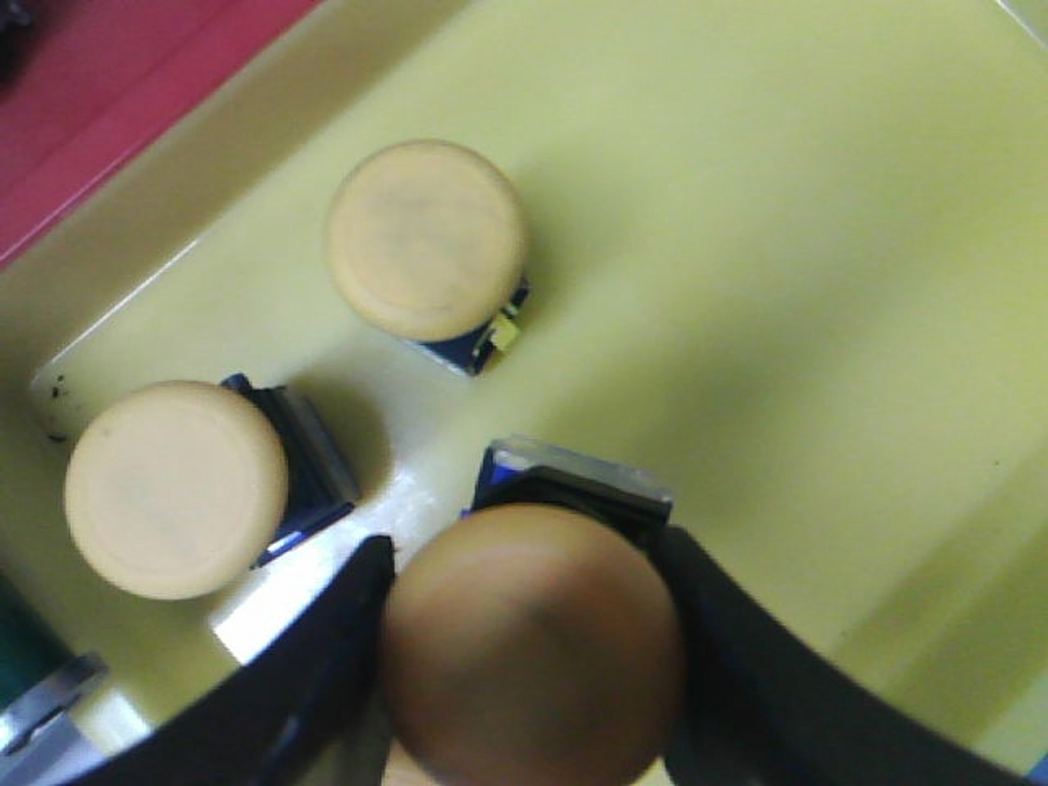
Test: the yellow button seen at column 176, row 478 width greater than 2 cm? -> Yes
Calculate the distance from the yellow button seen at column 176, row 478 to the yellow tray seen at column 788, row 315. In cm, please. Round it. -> 16 cm
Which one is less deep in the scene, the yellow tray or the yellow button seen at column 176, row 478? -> The yellow button
